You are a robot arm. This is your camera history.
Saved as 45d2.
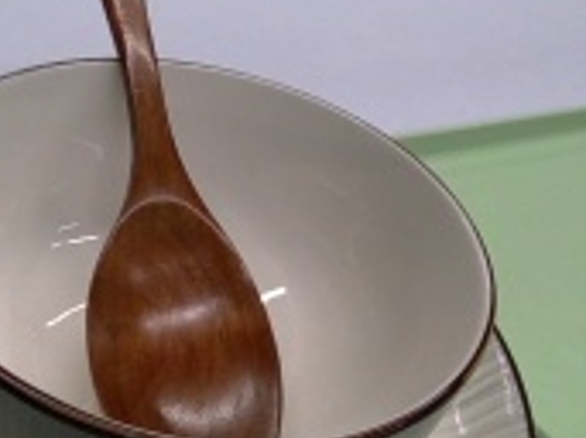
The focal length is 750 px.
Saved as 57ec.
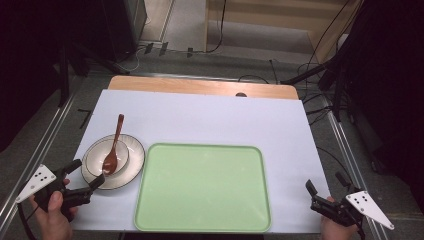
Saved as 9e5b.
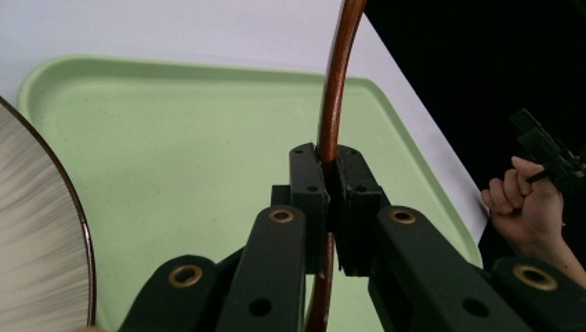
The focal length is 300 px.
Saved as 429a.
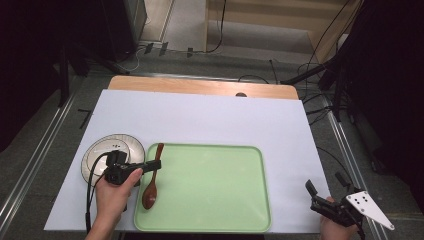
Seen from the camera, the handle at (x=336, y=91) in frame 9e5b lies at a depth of 0.096 metres.
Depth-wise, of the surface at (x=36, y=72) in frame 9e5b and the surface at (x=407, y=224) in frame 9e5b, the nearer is the surface at (x=407, y=224) in frame 9e5b.
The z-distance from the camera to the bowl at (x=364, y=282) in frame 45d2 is 0.180 metres.
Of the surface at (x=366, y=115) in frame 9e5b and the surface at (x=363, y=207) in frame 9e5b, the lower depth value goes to the surface at (x=363, y=207) in frame 9e5b.
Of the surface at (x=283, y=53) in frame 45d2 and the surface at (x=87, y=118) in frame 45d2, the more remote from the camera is the surface at (x=283, y=53) in frame 45d2.
